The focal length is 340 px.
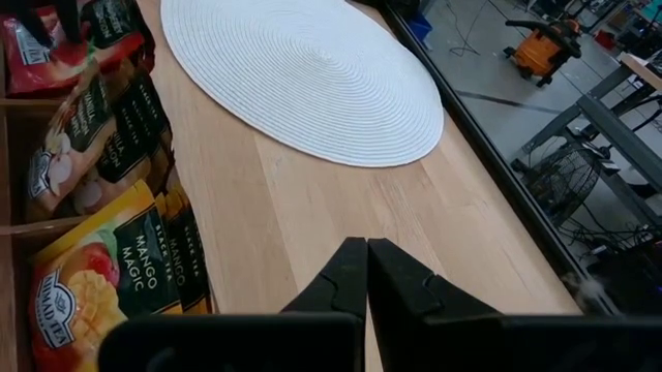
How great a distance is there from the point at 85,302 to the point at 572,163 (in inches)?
83.27

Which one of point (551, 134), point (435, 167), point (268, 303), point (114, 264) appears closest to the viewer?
point (114, 264)

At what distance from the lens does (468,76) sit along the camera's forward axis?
296.2cm

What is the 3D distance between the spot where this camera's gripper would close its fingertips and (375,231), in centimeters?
18.3

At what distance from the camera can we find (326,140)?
0.328 meters

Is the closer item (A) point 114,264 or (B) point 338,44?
(A) point 114,264

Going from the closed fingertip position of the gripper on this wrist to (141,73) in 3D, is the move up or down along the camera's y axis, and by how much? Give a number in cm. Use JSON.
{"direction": "up", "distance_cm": 7.7}

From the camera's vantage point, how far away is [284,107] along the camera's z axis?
32.9cm

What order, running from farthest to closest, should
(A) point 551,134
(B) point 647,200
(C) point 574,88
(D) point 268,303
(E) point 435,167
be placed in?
1. (C) point 574,88
2. (A) point 551,134
3. (B) point 647,200
4. (E) point 435,167
5. (D) point 268,303

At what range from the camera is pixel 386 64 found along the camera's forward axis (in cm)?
47.5

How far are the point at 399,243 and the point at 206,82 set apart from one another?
227 mm

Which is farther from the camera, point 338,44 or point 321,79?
point 338,44

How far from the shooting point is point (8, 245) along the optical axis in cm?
13.4

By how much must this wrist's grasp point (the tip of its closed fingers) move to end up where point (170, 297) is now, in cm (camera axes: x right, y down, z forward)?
(-7.3, 2.4, 1.7)

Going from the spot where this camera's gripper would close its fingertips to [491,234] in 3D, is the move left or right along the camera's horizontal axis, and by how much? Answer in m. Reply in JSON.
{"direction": "right", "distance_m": 0.160}

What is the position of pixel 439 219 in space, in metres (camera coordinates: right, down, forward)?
(0.106, 0.033, 0.333)

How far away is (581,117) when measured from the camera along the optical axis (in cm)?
239.7

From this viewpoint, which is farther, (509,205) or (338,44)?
(338,44)

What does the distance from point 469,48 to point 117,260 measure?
153.85 inches

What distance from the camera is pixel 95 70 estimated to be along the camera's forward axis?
172 mm

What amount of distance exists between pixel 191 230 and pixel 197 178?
11.6cm

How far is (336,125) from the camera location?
0.348 m

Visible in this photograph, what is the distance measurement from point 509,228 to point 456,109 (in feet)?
0.609

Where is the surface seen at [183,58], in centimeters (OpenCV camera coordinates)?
(-14.0, -12.1, 31.1)

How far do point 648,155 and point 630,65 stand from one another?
55.6cm

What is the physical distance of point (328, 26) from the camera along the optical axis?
47.4 centimetres

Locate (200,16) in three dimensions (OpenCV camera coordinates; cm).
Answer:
(-14.4, -18.6, 35.9)
